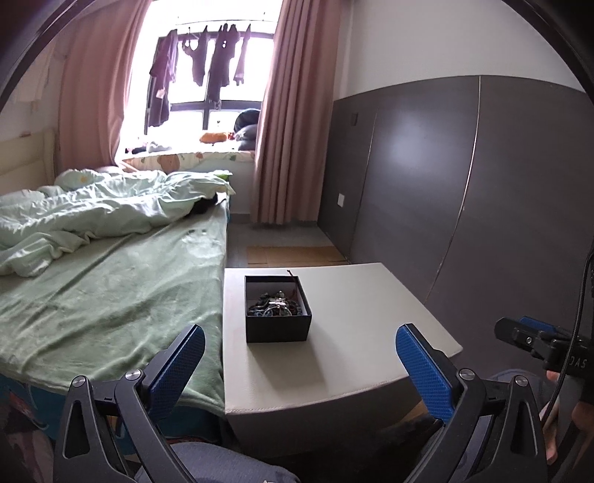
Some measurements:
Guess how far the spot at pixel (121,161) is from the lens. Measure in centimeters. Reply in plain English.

The spot at pixel (121,161) sits 136 centimeters from the camera.

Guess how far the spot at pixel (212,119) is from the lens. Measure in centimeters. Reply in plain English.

The spot at pixel (212,119) sits 220 centimeters from the camera.

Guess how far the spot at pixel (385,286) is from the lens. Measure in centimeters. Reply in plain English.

The spot at pixel (385,286) sits 54 centimeters from the camera.

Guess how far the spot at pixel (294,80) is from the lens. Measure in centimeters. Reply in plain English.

The spot at pixel (294,80) sits 135 centimeters from the camera.

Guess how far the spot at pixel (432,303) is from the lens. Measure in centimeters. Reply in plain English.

The spot at pixel (432,303) sits 82 centimeters from the camera.

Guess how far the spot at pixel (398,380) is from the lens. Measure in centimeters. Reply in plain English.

The spot at pixel (398,380) sits 30 centimeters from the camera.

